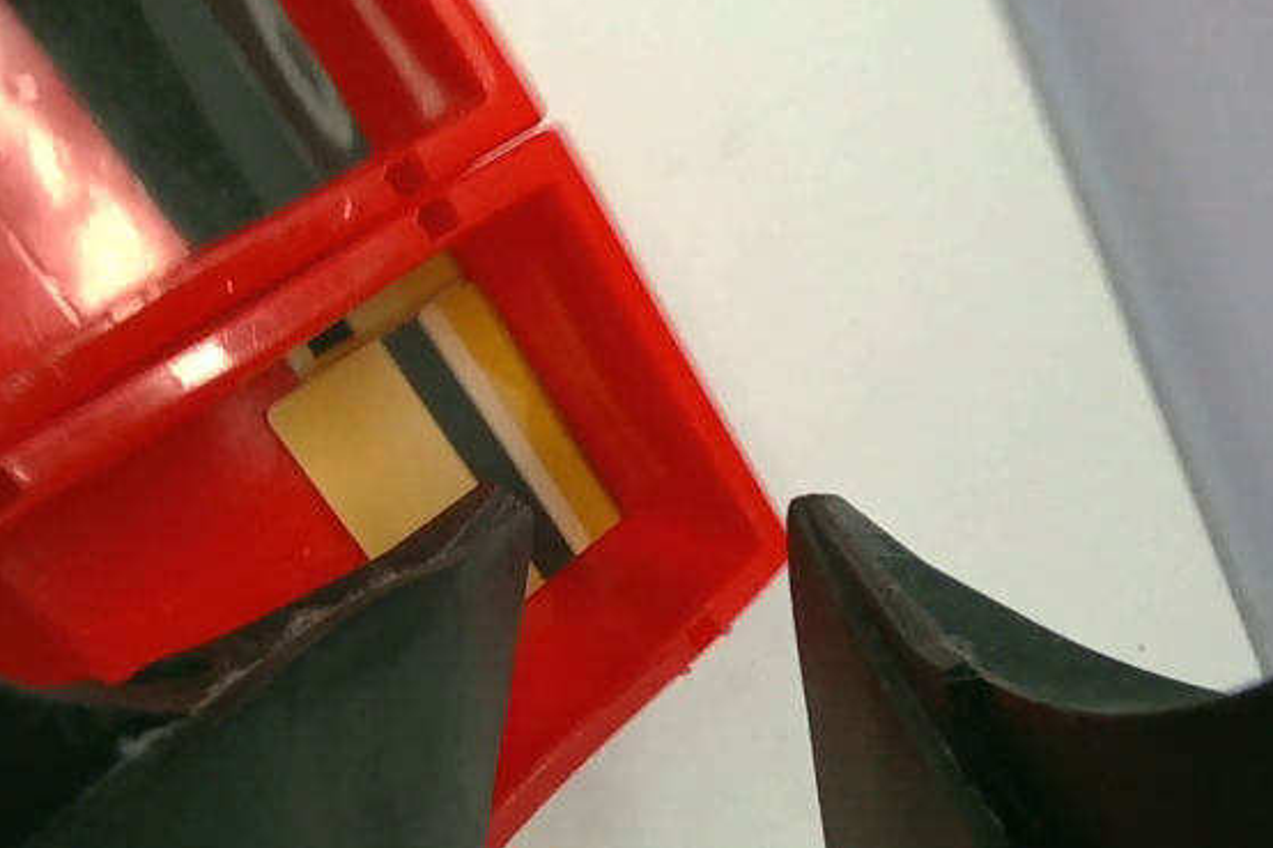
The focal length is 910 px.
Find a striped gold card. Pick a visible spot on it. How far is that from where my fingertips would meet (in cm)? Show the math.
Where the fingertips would meet: at (656, 511), depth ≈ 14.9 cm
Striped gold card: at (405, 417), depth ≈ 24.9 cm
Forward = object depth − fingertip depth = 24.9 − 14.9 = 10.0 cm
Right of the fingertips ≈ -7.1 cm
Down from the fingertips ≈ -1.3 cm
Total distance = √(forward² + right² + down²) = √(10.0² + (-7.1)² + (-1.3)²) = 12.3 cm
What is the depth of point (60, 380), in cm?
15.1
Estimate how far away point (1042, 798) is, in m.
0.05
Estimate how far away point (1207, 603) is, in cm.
46.2
